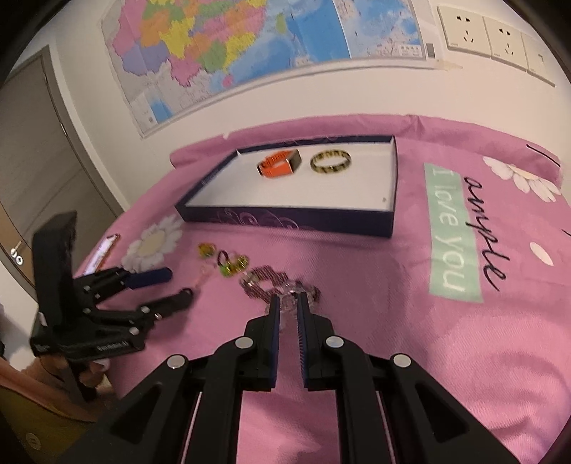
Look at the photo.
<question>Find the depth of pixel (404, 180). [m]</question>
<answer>0.237 m</answer>
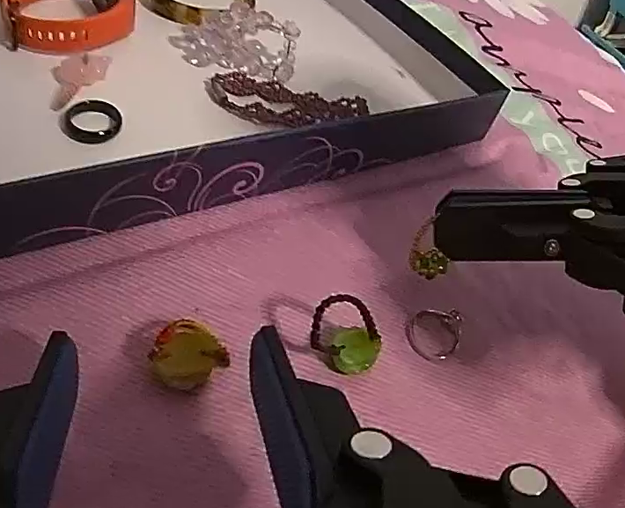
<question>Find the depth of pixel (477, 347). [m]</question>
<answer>0.183 m</answer>
